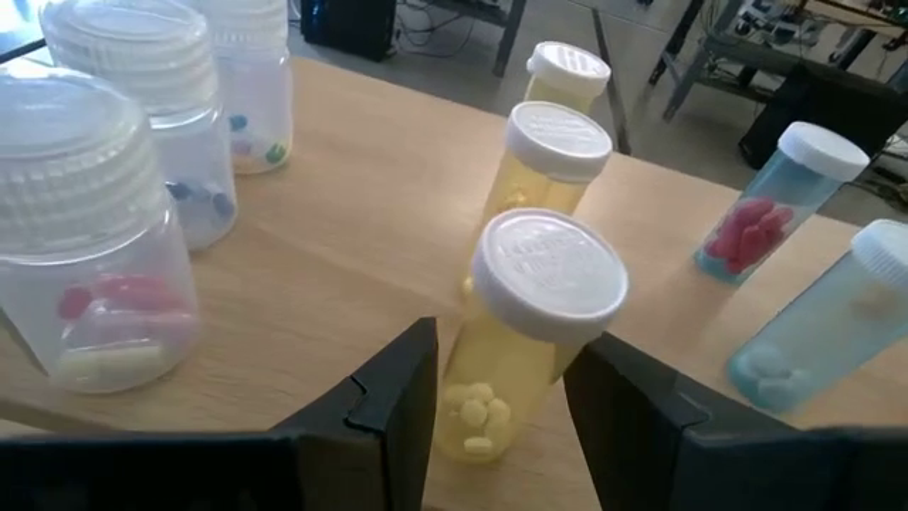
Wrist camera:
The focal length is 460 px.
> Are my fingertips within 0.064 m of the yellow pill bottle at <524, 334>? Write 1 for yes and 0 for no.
1
